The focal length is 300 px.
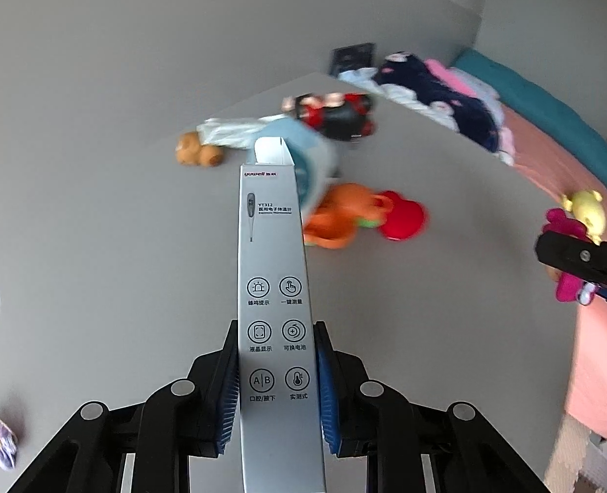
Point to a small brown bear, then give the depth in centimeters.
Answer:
(198, 151), 26.2 centimeters

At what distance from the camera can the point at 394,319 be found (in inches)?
8.05

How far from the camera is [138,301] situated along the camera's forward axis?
0.621 ft

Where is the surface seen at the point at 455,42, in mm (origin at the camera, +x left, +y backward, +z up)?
(-867, -1244, 1142)

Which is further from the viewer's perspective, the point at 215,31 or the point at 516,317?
the point at 215,31

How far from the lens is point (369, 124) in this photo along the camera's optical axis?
1.055 ft

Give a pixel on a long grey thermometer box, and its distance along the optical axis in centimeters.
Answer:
(275, 305), 10.6 centimeters

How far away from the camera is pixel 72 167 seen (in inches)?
8.90

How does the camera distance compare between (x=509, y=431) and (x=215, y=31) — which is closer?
(x=509, y=431)

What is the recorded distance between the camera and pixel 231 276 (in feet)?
0.693

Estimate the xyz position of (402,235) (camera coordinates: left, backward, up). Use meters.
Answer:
(-0.080, -0.236, 0.009)

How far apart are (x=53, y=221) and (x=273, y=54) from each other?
0.357 m

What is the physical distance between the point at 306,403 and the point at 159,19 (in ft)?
1.095

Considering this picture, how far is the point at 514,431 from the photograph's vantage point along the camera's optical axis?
0.155m

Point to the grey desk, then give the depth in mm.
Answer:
(82, 207), 237 mm

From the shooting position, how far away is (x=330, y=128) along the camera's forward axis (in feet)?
1.003

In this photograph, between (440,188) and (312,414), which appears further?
(440,188)

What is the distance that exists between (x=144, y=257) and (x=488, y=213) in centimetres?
34.4

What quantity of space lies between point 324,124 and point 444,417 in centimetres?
29.5

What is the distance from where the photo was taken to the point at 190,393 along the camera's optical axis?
0.224ft
